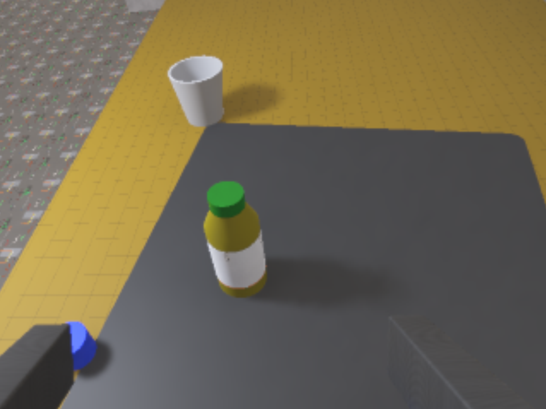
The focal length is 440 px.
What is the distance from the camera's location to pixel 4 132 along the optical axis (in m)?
1.791

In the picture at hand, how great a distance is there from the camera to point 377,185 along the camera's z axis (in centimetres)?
50.6

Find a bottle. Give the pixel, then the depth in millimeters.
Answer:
[235, 240], 358 millimeters

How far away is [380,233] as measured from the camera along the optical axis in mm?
457

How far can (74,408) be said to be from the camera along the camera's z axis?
351mm

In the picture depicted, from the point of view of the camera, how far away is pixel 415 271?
42.2 cm

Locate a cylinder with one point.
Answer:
(81, 344)

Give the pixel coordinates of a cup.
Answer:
(199, 93)

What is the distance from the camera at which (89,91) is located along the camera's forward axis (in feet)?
6.490

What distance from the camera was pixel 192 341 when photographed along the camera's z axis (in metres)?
0.386

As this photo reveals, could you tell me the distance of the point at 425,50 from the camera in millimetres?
720

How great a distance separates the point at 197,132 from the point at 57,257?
251mm

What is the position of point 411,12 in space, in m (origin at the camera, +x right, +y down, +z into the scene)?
(0.254, -0.354, 0.826)

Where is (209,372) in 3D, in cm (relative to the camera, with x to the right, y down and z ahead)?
(-5.3, 13.8, 36.5)
